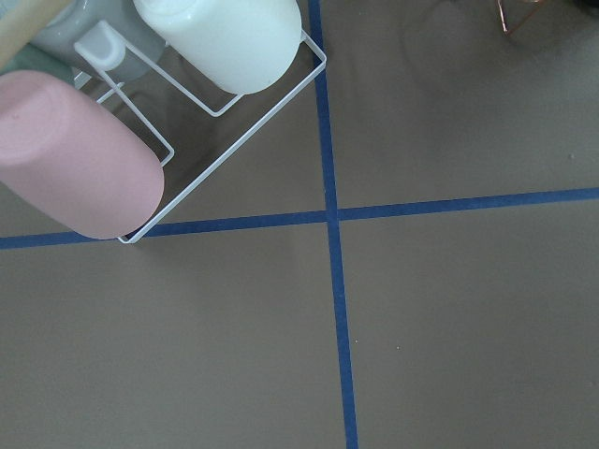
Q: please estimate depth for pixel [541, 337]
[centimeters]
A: 36.3
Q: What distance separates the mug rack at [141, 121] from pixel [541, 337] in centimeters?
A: 38.1
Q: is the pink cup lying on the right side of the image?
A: No, the pink cup is on the left side of the image.
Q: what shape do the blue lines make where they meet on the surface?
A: They make a cross shape.
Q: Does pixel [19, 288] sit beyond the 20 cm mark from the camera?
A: Yes.
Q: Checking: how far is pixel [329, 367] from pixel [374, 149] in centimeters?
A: 18.7
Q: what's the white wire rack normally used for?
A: It's normally used for holding cups or dishes, often while they dry.
